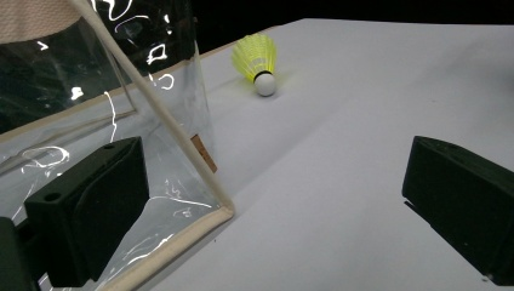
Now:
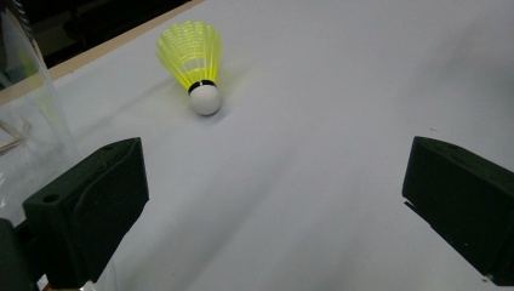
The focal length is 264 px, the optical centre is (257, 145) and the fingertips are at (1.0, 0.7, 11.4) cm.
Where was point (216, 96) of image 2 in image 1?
[273, 82]
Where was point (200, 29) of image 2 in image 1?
[264, 39]
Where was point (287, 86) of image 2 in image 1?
[325, 80]
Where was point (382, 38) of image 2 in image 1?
[399, 52]
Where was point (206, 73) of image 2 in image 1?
[267, 66]
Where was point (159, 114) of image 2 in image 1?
[230, 96]
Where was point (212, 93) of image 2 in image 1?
[271, 80]
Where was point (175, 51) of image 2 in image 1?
[246, 53]
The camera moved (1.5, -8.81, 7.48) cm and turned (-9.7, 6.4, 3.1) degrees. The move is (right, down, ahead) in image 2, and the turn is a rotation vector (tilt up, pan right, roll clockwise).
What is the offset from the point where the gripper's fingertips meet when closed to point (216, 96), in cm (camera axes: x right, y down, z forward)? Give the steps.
Match in image 1: (273, 82)
Lens distortion: small
Corrected for the turn = (273, 82) rotated by (9.7, -6.4, -3.1) degrees = (239, 32)
Shift in y = 32 − 96 = -64 px
Pixels from centre = 32 − 145 = -113 px
Depth = (focal length × move down − pixels from centre × move ahead) / shift = (264 × (-8.81) − (-113) × 7.48) / (-64) = (-2325.84 − (-845.24)) / (-64) = -1480.6 / (-64) = 23.1 cm
Right of the camera = (x − centre x) × depth / focal length = (216 − 257) × 23.1 / 264 = -3.6 cm
Down from the camera = (y − centre y) × depth / focal length = (96 − 145) × 23.1 / 264 = -4.3 cm
Offset = (right, down, depth) − fingertips = (-3.6, -4.3, 23.1) − (1.0, 0.7, 11.4) = (-4.6, -5.0, 11.7) cm
Would the fingertips close on that exact spot? no
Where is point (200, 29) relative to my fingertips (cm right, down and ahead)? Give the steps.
Match in image 1: (264, 39)
Lens distortion: small
Corrected for the turn = (264, 39) rotated by (9.7, -6.4, -3.1) degrees = (226, -17)
Shift in y = -17 − 29 = -46 px
Pixels from centre = -17 − 145 = -162 px
Depth = (focal length × move down − pixels from centre × move ahead) / shift = (264 × (-8.81) − (-162) × 7.48) / (-46) = (-2325.84 − (-1211.76)) / (-46) = -1114.08 / (-46) = 24.2 cm
Right of the camera = (x − centre x) × depth / focal length = (200 − 257) × 24.2 / 264 = -5.2 cm
Down from the camera = (y − centre y) × depth / focal length = (29 − 145) × 24.2 / 264 = -10.6 cm
Offset = (right, down, depth) − fingertips = (-5.2, -10.6, 24.2) − (1.0, 0.7, 11.4) = (-6.2, -11.3, 12.8) cm
Would the fingertips close on that exact spot? no
